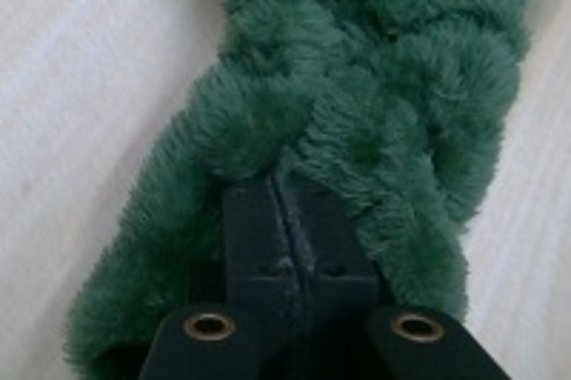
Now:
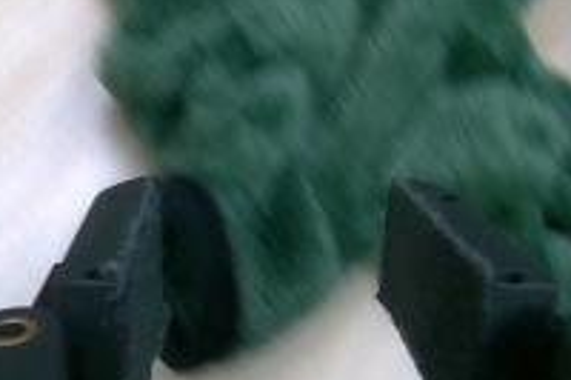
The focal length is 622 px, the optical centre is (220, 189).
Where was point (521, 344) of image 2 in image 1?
on the gripper
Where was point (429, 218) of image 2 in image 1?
on the gripper
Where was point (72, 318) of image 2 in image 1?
on the gripper
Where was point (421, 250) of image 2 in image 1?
on the gripper
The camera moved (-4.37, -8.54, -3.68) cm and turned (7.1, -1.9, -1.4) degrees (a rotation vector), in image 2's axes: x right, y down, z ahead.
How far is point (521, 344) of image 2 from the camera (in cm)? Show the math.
Match in image 1: it moves with the camera, so can't triangulate
Estimated depth ~ 7.3 cm
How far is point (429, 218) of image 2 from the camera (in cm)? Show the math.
Match in image 1: it moves with the camera, so can't triangulate
Estimated depth ~ 8.8 cm
